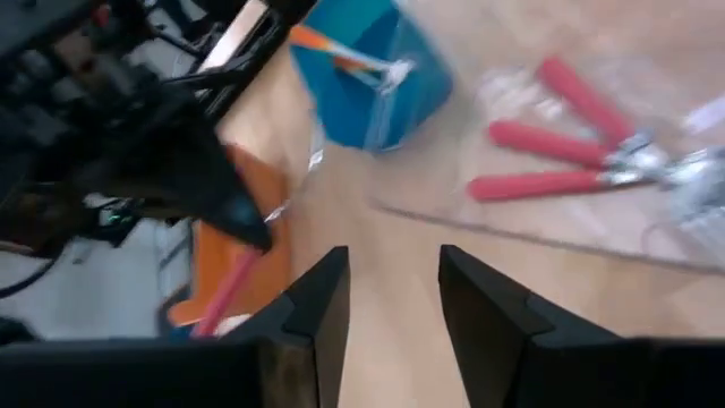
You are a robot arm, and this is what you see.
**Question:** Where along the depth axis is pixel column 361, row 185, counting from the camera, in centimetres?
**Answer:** 40.8 cm

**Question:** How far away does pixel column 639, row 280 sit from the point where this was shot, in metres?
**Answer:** 0.234 m

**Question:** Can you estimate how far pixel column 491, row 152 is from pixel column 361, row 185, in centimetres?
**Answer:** 14.4 cm

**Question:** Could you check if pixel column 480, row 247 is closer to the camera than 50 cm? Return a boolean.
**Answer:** true

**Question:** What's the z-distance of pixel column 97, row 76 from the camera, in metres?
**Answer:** 0.142 m

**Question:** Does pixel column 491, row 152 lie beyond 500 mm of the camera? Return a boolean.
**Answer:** false

